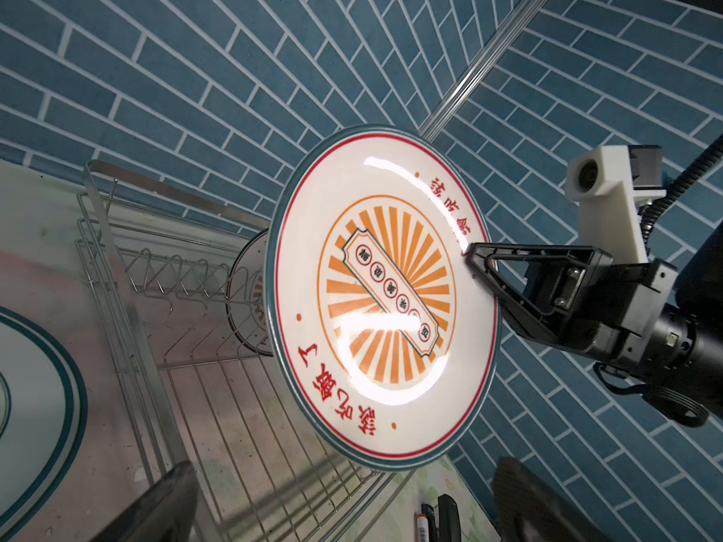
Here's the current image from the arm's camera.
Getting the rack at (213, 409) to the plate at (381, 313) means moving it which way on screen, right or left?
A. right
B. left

A.

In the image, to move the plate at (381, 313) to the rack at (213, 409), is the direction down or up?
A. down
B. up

A.

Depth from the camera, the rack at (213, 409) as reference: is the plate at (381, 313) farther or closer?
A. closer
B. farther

A.

